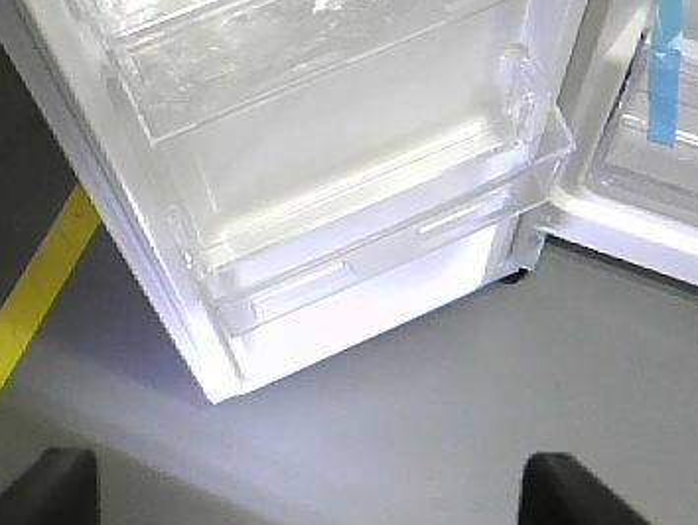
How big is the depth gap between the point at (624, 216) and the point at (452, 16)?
Around 52.7 cm.
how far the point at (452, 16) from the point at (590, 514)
Around 50.7 cm.
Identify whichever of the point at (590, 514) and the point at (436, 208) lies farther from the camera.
The point at (436, 208).
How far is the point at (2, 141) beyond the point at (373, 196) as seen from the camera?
Around 54.1 cm.
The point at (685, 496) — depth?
Around 105.8 cm.
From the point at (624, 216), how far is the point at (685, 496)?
Around 30.8 cm.
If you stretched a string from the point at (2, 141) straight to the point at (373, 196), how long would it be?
Around 72.7 cm.
